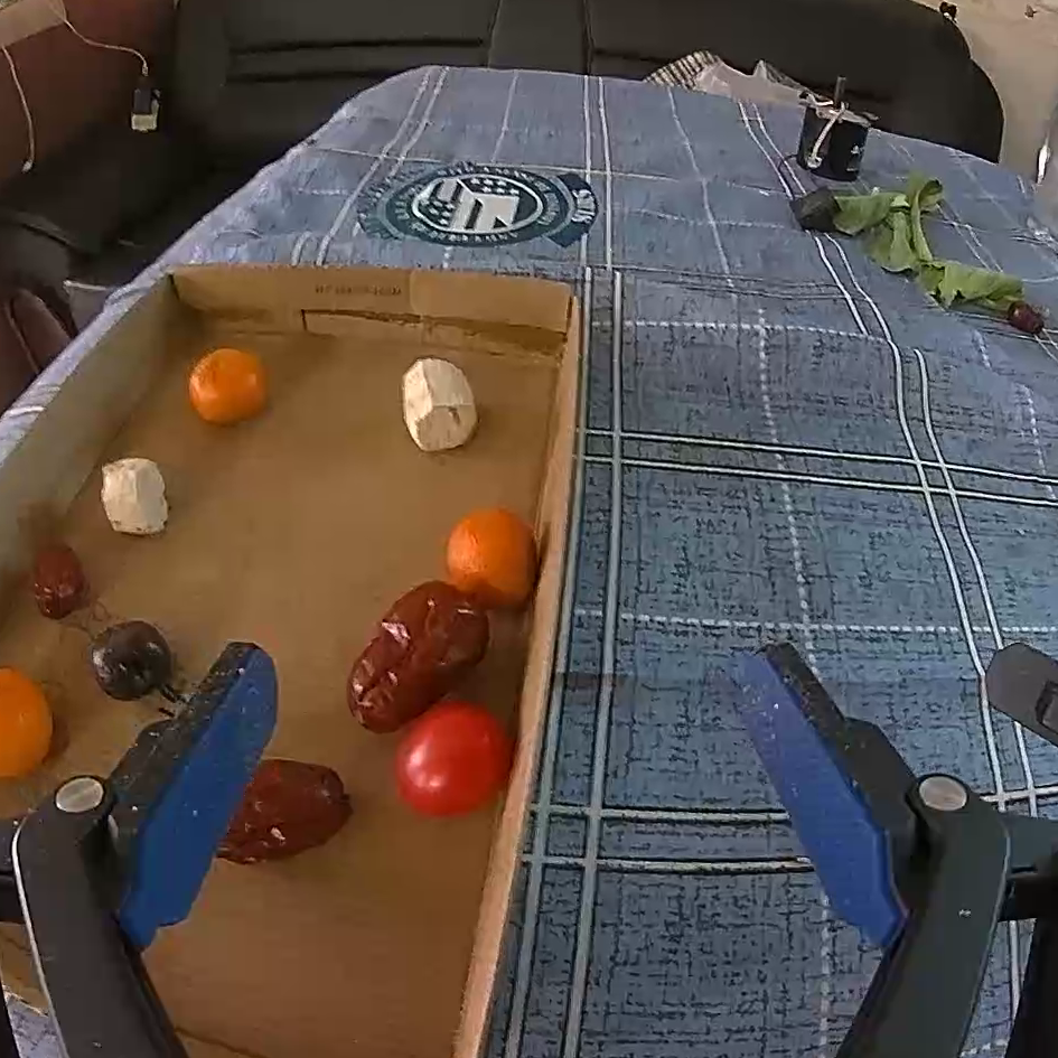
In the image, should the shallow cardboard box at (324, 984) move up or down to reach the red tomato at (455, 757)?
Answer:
up
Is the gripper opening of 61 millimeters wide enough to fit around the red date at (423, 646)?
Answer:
yes
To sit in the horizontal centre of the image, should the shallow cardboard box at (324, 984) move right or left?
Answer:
right
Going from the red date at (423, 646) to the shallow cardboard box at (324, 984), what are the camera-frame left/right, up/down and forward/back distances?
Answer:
left 25 millimeters / down 85 millimeters / back 45 millimeters
